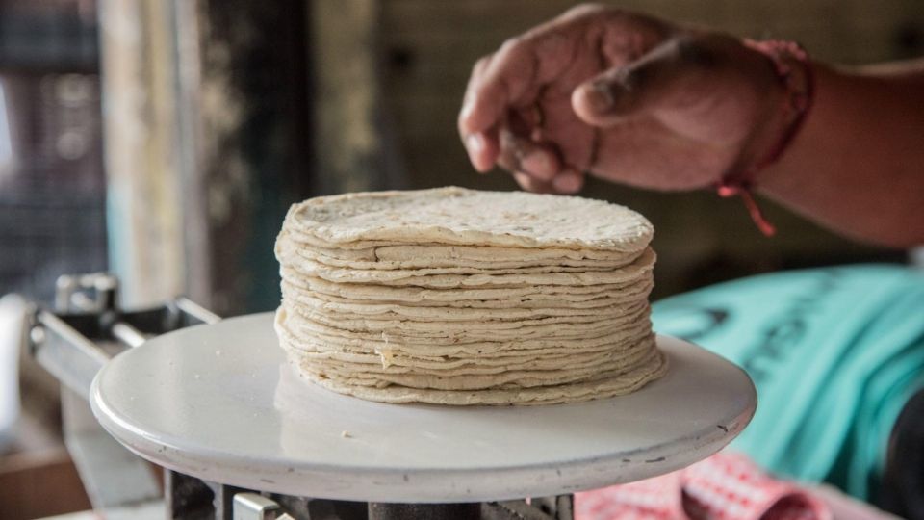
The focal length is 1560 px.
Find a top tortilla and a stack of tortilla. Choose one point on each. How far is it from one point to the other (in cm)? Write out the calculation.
Top tortilla: at (471, 219), depth ≈ 67.6 cm
Stack of tortilla: at (469, 297), depth ≈ 62.8 cm
Gap across the image ≈ 3.3 cm
Depth gap = 67.6 − 62.8 = 4.8 cm
Total distance = √(gap across the image² + depth gap²) = √(3.3² + 4.8²) = 5.8 cm
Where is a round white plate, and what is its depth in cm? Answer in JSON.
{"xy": [398, 443], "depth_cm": 57.7}
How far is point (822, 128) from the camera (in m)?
1.009
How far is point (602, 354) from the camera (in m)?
0.651
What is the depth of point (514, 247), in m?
0.631
